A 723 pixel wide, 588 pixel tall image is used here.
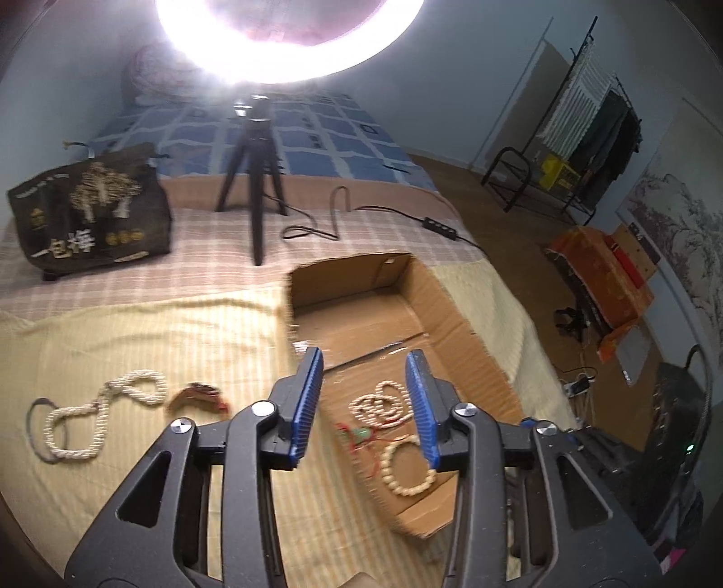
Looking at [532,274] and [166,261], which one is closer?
[166,261]

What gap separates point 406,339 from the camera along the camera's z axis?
318mm

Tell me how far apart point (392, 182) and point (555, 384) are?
0.52 metres

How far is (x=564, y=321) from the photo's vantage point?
1077 mm

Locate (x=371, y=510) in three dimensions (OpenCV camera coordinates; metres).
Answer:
(0.008, 0.202, 0.190)

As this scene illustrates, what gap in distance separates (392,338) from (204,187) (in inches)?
15.02

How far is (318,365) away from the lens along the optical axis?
0.352 feet

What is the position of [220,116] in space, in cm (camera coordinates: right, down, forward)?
(-42.2, -50.1, 64.0)

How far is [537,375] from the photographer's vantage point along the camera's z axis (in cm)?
35.5

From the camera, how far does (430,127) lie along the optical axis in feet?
5.37

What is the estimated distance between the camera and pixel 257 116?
0.813 feet

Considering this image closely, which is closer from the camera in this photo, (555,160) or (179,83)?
(179,83)

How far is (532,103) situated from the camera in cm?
152.8

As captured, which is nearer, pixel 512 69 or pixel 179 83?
pixel 179 83

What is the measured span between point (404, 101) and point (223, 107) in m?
1.17

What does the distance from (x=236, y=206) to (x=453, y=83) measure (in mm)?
1714

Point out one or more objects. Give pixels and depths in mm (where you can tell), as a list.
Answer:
- brown bangle (196, 395)
- black tripod (253, 180): 289 mm
- bracelet (407, 470)
- long pearl necklace (97, 411)
- dark printed bag (91, 212)
- clothes rack (583, 136)

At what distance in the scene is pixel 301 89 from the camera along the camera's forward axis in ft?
2.74
